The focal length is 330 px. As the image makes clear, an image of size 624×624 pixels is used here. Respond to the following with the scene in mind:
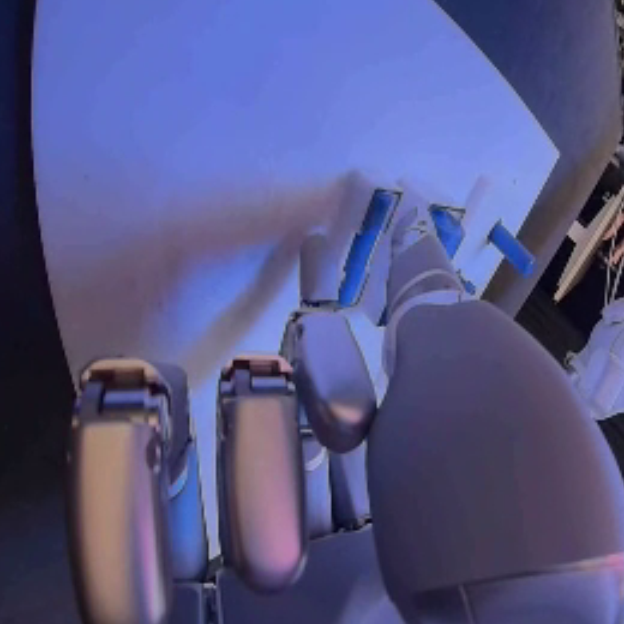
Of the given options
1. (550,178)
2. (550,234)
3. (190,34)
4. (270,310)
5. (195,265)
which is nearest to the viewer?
(190,34)

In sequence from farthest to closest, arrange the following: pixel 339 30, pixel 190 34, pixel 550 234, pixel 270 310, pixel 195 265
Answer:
pixel 550 234
pixel 270 310
pixel 195 265
pixel 339 30
pixel 190 34

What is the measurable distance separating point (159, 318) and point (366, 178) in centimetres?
9.9

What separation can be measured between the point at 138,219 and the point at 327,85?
0.073m

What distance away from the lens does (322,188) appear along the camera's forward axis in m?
0.131

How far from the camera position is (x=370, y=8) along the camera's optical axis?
0.096 m

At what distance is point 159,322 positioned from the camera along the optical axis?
0.120 meters

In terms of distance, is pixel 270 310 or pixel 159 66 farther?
pixel 270 310

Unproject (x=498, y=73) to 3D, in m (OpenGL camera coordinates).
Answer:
(0.102, 0.115, -0.148)

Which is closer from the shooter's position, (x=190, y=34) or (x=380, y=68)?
(x=190, y=34)

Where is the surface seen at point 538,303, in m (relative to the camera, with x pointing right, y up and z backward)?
(1.577, 0.070, -1.888)

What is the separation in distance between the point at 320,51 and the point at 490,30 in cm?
10.3

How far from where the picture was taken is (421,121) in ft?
0.457

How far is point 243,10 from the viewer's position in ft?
0.258

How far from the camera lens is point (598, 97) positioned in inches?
10.01

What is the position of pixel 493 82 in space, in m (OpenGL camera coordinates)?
(0.099, 0.110, -0.150)

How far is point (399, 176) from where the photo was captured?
5.99 inches

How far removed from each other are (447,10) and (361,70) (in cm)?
5.0

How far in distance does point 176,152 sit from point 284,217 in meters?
0.049

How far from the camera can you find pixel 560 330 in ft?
5.849

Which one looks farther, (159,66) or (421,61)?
(421,61)

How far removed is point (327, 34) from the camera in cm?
9.5

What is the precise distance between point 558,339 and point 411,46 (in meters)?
2.307
